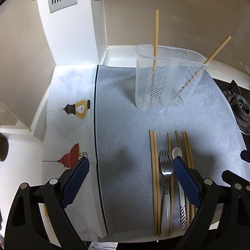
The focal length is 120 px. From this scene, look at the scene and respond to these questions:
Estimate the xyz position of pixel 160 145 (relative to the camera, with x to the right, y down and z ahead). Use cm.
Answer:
(7.9, 4.7, 25.3)

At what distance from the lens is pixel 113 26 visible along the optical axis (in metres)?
0.317

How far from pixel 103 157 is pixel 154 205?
0.483ft

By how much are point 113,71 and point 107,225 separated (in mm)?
401

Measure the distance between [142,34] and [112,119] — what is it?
34.2 centimetres

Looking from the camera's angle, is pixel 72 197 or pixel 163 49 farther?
pixel 163 49

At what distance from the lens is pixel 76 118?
28.2 centimetres

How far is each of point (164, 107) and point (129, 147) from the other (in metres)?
0.143

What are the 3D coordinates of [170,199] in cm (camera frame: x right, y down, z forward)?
(9.0, 15.2, 19.3)

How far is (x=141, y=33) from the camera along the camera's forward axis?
0.340 m

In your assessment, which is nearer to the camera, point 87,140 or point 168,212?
point 168,212

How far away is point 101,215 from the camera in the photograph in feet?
0.571

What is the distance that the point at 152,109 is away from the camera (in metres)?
0.301

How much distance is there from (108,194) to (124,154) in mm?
92

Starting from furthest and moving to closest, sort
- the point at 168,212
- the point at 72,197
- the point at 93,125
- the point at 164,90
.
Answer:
the point at 93,125 → the point at 164,90 → the point at 168,212 → the point at 72,197

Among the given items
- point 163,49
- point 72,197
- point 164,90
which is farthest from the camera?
point 164,90

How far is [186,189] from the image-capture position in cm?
7.5

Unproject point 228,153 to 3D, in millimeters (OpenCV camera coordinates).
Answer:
(270, 75, 216)

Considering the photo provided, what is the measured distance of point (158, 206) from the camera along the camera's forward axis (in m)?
0.188

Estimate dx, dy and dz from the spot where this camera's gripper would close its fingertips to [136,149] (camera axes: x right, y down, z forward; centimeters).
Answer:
(1.7, 1.6, 12.1)

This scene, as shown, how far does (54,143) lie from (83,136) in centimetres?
7.9

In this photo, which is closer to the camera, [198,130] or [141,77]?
[141,77]

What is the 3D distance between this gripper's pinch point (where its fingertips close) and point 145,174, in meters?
0.119

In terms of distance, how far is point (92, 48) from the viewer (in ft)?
0.884

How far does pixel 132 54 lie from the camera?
41.3 centimetres

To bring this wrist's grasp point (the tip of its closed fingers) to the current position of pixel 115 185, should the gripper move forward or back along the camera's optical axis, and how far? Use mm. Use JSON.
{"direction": "forward", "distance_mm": 83}

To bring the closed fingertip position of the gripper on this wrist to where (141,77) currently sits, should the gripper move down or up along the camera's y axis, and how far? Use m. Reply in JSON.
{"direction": "up", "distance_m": 0.131}
